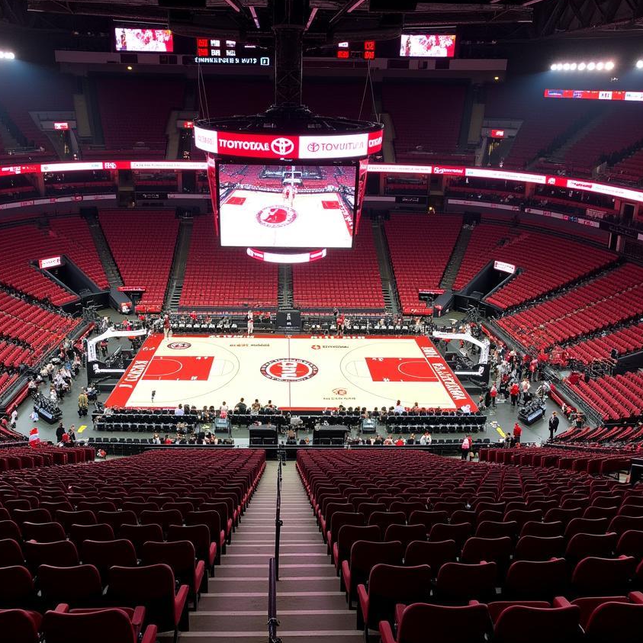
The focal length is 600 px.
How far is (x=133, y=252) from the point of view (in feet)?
150

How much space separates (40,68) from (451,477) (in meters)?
49.1

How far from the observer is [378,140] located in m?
22.9

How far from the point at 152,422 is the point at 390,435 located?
1114cm

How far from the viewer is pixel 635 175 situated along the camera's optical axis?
38.8m

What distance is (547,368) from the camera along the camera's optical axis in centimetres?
3375

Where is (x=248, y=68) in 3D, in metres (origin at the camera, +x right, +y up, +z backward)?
(-5.90, 20.32, -48.53)

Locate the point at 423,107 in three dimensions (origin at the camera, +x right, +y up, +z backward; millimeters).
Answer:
(8699, 18304, -52225)

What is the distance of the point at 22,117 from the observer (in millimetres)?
46156

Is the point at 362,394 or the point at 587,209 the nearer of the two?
the point at 362,394

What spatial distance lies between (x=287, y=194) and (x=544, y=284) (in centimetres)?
2201

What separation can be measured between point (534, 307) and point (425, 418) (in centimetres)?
1538

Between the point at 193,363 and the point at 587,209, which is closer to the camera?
the point at 193,363

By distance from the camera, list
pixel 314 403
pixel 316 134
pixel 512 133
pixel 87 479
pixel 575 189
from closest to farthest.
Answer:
1. pixel 87 479
2. pixel 316 134
3. pixel 314 403
4. pixel 575 189
5. pixel 512 133

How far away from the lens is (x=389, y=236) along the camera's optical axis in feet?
160

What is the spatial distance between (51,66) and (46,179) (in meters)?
9.31

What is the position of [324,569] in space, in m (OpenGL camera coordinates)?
(0.04, -3.37, -8.13)

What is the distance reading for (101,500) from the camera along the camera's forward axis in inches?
345

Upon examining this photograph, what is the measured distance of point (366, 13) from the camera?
23.4 meters

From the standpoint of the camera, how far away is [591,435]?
23959 mm

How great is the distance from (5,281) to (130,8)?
20412 millimetres

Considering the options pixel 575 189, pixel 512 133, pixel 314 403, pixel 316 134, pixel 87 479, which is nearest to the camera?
pixel 87 479

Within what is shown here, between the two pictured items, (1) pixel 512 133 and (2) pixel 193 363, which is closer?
(2) pixel 193 363
